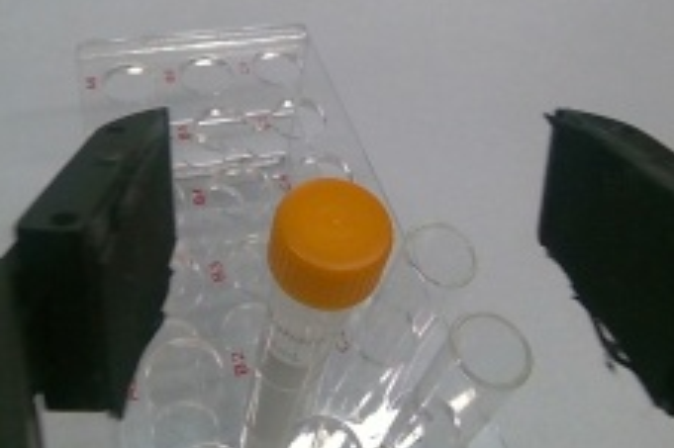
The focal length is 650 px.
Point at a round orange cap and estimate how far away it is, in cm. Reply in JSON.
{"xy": [331, 241], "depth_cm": 10.7}
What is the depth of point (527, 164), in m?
0.294
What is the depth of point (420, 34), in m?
0.353
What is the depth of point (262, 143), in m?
0.192
